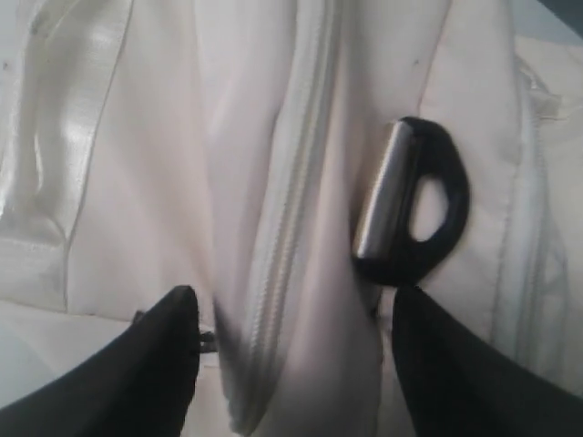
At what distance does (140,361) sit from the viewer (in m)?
0.079

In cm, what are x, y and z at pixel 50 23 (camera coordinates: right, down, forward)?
(-12.0, -8.8, 22.7)

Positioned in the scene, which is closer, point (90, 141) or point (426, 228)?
point (426, 228)

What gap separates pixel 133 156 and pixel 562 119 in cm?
35.2

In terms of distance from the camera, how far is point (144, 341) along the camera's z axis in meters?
0.086

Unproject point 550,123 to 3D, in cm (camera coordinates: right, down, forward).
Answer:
(22.1, -6.4, 38.4)

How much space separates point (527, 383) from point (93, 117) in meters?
0.208

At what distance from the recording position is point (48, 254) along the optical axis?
20.0 centimetres

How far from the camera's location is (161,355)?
0.089 metres

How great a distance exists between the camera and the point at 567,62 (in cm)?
40.6

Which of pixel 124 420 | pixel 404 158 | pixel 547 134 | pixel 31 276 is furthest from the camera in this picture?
pixel 547 134

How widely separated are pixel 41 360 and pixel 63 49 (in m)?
0.152

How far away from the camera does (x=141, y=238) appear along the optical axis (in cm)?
21.3

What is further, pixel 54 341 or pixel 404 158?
pixel 54 341

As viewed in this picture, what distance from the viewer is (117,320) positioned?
20.2 centimetres

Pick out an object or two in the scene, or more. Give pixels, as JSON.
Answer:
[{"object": "metal ring", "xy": [383, 205]}]

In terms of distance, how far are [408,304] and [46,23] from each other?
223 mm

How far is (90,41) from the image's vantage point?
23.1cm
